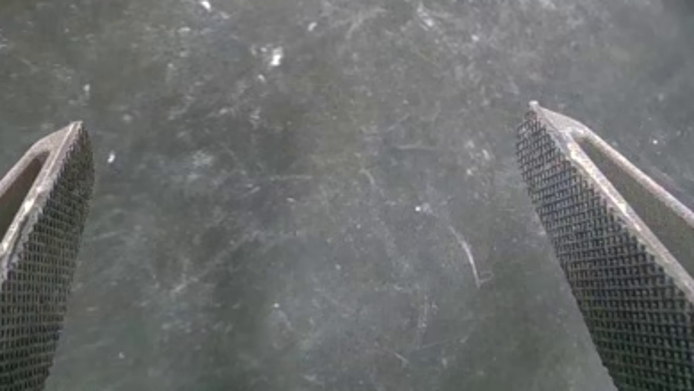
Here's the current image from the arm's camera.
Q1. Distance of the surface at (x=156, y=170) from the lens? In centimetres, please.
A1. It's about 20.6 cm away.

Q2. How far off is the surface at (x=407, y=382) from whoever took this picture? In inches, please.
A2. 8.8 in from the camera.

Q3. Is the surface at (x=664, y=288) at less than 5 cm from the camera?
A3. no

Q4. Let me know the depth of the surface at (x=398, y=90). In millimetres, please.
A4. It's 251 mm away.

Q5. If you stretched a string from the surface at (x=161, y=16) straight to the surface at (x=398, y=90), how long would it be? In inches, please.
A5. approx 4.1 in

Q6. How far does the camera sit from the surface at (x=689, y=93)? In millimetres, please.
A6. Close to 313 mm.

